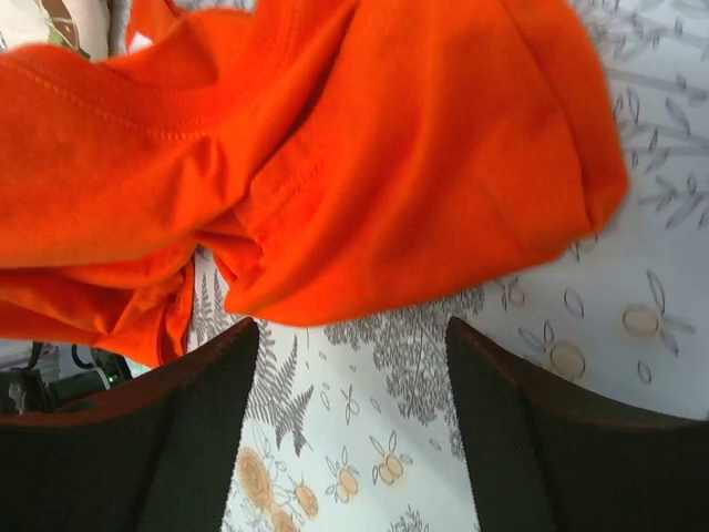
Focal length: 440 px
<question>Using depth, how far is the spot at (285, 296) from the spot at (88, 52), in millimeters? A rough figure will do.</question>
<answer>303mm.</answer>
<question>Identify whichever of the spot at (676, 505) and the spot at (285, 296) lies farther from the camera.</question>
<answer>The spot at (285, 296).</answer>
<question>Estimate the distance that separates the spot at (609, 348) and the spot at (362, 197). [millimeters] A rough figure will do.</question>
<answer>92mm.</answer>
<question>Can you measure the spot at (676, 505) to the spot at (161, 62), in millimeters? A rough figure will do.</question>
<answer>225mm.</answer>
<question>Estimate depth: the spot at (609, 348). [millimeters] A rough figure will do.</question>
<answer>124mm.</answer>
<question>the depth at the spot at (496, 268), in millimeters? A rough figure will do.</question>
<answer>138mm.</answer>
